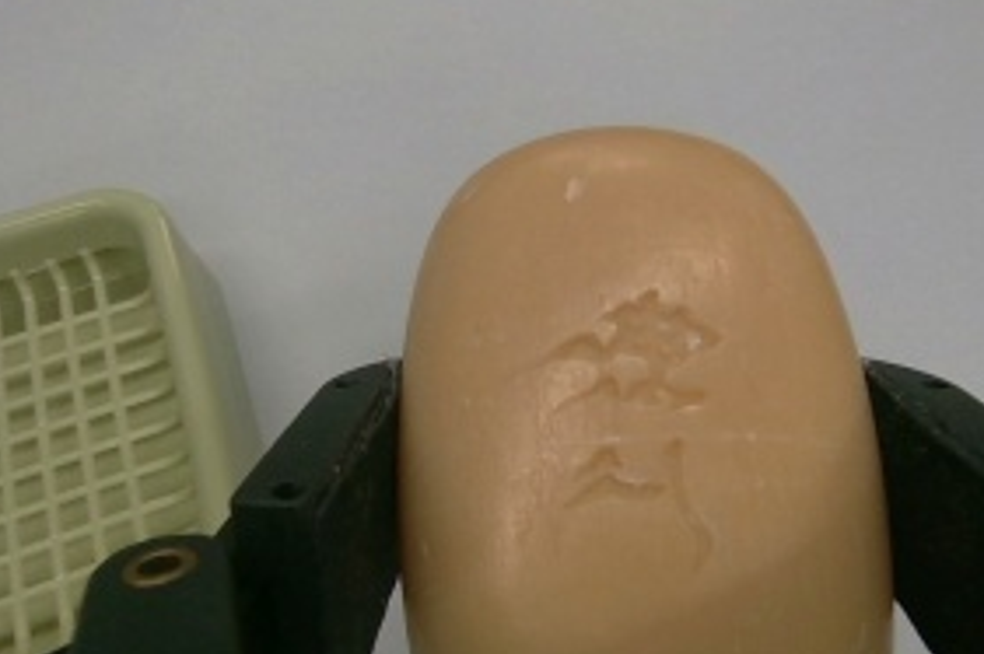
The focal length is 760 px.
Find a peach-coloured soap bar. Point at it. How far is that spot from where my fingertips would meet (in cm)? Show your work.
Where the fingertips would meet: pixel (614, 421), depth ≈ 11.4 cm
Peach-coloured soap bar: pixel (646, 554), depth ≈ 7.3 cm
Forward = object depth - fingertip depth = 7.3 - 11.4 = -4.1 cm
Right of the fingertips ≈ 0.0 cm
Down from the fingertips ≈ 1.0 cm
Distance = √(forward² + right² + down²) = √((-4.1)² + 0.0² + 1.0²) = 4.2 cm
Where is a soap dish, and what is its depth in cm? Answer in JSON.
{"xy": [33, 431], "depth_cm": 17.9}
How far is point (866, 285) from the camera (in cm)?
22.1
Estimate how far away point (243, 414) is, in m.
0.19
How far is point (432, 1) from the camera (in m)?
0.28
